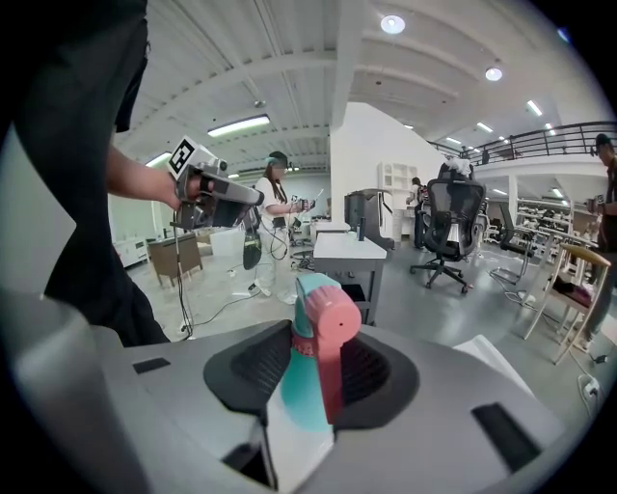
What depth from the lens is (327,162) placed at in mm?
4733

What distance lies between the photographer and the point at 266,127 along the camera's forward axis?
106.76 inches

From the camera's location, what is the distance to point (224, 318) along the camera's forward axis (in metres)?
1.355

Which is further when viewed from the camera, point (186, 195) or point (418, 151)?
point (418, 151)

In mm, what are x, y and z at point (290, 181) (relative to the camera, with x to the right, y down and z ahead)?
(-847, -2633, 5386)

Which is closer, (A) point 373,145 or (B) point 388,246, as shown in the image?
(B) point 388,246

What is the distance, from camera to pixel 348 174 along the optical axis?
3211 mm

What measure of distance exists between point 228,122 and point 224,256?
10.326 feet

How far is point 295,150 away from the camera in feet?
13.846

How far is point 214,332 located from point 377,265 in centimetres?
154.2

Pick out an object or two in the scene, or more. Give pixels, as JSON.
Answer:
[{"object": "spray bottle", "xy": [311, 371]}]

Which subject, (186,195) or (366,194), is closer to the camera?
(186,195)

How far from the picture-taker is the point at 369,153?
308.1 centimetres

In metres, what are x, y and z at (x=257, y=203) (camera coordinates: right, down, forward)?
(-0.086, -0.073, 0.217)

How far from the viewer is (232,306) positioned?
157.6cm

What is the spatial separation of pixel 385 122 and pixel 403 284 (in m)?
4.033

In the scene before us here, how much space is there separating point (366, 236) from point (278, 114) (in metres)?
2.906

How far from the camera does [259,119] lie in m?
1.868
